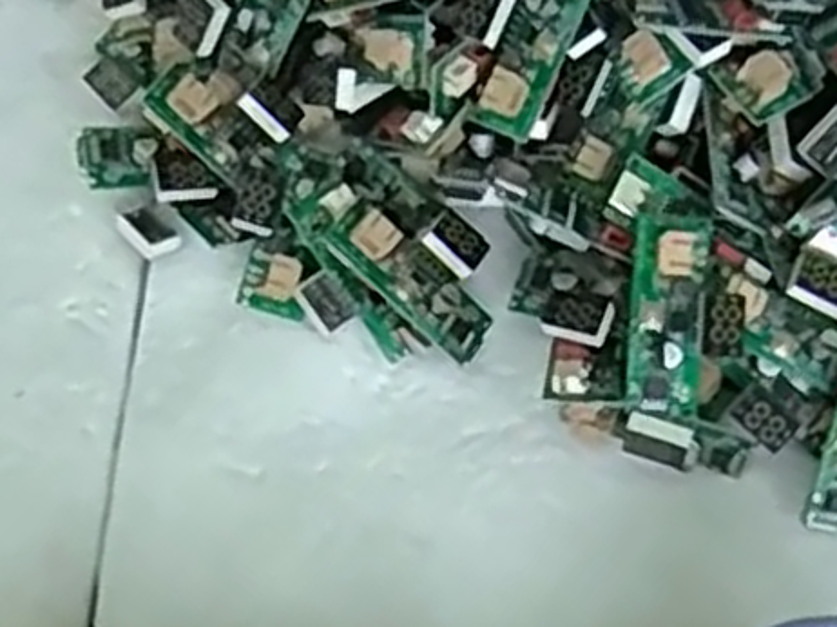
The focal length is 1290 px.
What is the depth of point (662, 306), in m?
0.24
